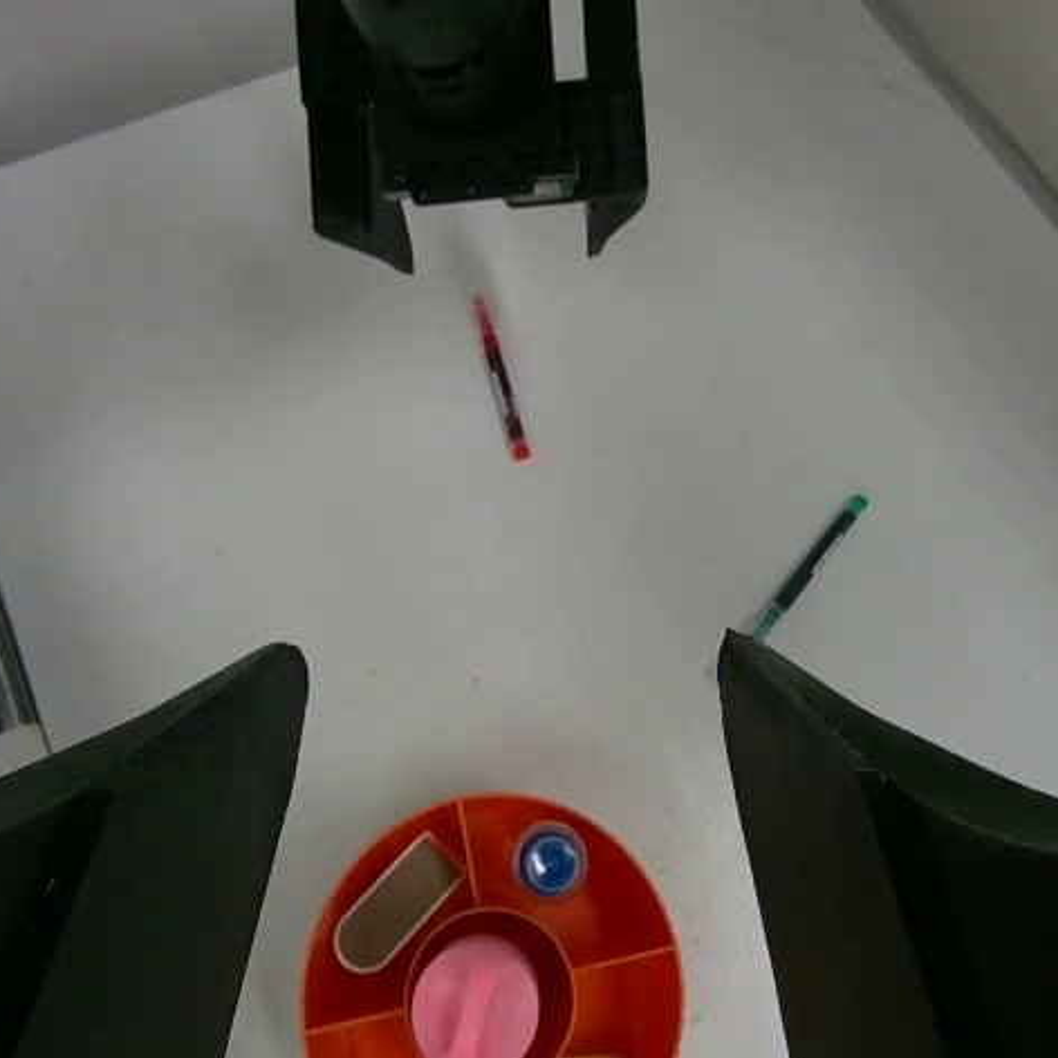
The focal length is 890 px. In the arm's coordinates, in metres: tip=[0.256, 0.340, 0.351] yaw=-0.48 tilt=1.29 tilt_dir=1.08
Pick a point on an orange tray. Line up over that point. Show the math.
Orange tray: pixel (610, 929)
Spot straight below the gripper: (510, 820)
Error right in the image ~ 0.041 m
Error up in the image ~ -0.042 m
Image right, in the arm's axes = (cos(yaw), sin(yaw)) = (cos(-0.48), sin(-0.48)) = (0.887, -0.462)
Image up, in the arm's axes = (-sin(yaw), cos(yaw)) = (0.462, 0.887)
Move = error right * image right + error up * image up = 0.041 * (0.887, -0.462) + (-0.042) * (0.462, 0.887) = (0.017, -0.056) m
Goal = tip + move = (0.256, 0.340) + (0.017, -0.056) = (0.273, 0.284) m
Distance to move = sqrt(0.017**2 + (-0.056)**2) = 0.059 m
Lined up before moving (within 0.02 m)? 0.059 >= 0.02, so no
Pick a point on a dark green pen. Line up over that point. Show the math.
Dark green pen: pixel (785, 599)
Spot straight below the gripper: (510, 820)
Error right in the image ~ 0.151 m
Error up in the image ~ 0.125 m
Image right, in the arm's axes = (cos(yaw), sin(yaw)) = (cos(-0.48), sin(-0.48)) = (0.887, -0.462)
Image up, in the arm's axes = (-sin(yaw), cos(yaw)) = (0.462, 0.887)
Move = error right * image right + error up * image up = 0.151 * (0.887, -0.462) + 0.125 * (0.462, 0.887) = (0.192, 0.041) m
Goal = tip + move = (0.256, 0.340) + (0.192, 0.041) = (0.448, 0.381) m
Distance to move = sqrt(0.192**2 + 0.041**2) = 0.196 m
Lined up before moving (within 0.02 m)? 0.196 >= 0.02, so no
